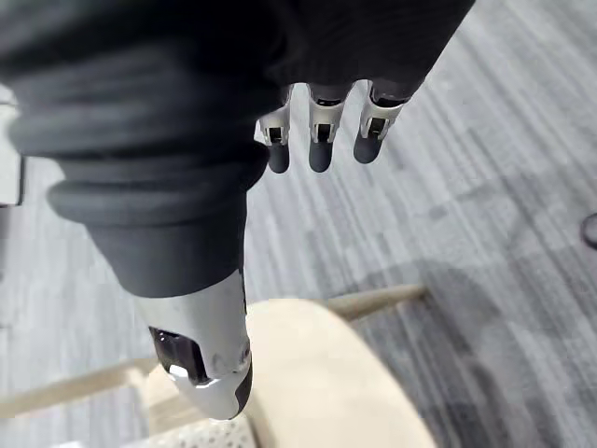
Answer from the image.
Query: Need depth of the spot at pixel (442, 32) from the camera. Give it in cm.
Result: About 6.9 cm
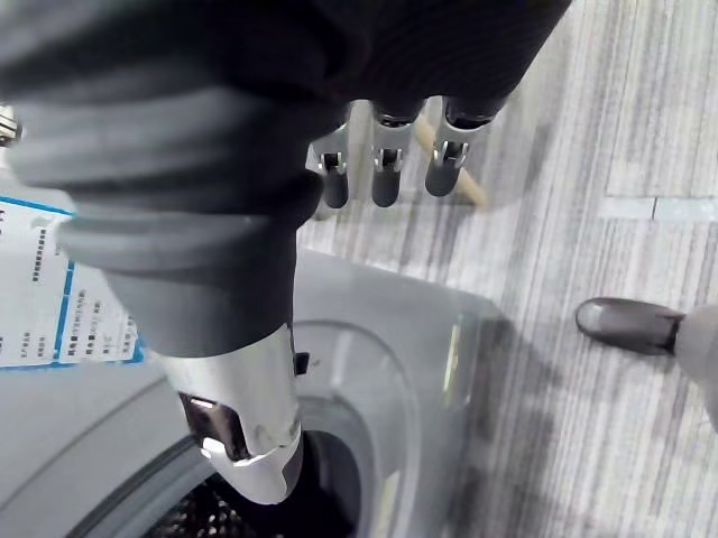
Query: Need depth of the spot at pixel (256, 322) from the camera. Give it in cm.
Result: About 6.1 cm
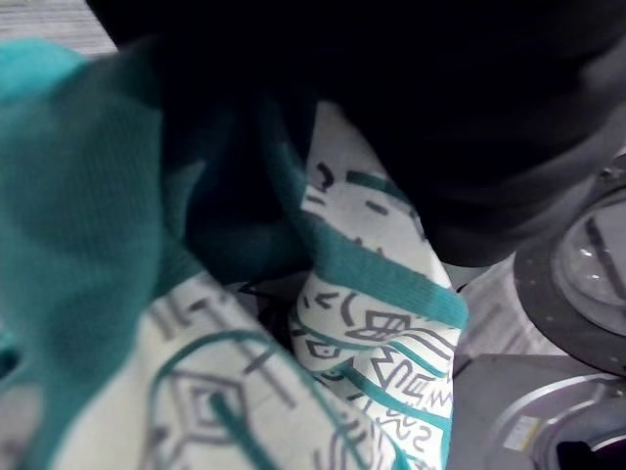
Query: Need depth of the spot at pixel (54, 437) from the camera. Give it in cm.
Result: About 3.9 cm
